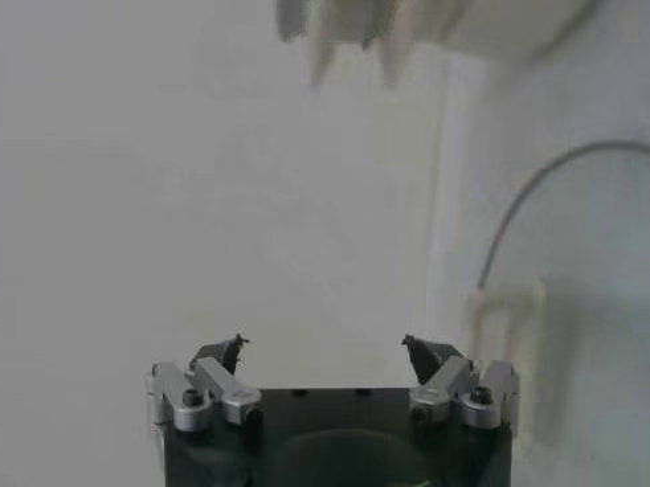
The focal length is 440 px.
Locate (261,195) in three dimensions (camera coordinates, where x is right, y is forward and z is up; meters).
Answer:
(-0.090, 0.609, 0.068)

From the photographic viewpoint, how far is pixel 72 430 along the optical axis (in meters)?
0.579

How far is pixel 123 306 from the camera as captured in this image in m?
0.589

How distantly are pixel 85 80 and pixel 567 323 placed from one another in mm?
638

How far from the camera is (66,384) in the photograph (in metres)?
0.579

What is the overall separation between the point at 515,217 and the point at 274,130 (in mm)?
354

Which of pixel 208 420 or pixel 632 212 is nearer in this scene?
pixel 208 420

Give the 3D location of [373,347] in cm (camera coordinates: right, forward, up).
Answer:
(6.9, 62.6, -14.8)

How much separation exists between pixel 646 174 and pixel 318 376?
0.474 metres

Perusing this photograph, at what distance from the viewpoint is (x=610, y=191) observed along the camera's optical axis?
26.9cm

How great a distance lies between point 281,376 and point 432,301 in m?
0.234

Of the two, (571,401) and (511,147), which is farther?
(511,147)

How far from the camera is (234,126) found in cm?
60.5

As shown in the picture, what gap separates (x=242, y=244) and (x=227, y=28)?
0.997 feet

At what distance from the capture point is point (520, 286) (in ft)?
1.178

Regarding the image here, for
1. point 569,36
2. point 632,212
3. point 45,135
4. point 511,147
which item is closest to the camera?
point 632,212

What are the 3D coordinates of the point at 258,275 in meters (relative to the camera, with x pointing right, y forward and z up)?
(-0.094, 0.609, -0.045)

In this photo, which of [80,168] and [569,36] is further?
[80,168]

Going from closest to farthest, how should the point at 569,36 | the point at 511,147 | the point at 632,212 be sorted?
1. the point at 632,212
2. the point at 569,36
3. the point at 511,147

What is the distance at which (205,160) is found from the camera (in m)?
0.602

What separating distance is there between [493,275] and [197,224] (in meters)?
0.387

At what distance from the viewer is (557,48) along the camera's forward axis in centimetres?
34.4

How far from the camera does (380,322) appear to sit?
2.058 ft
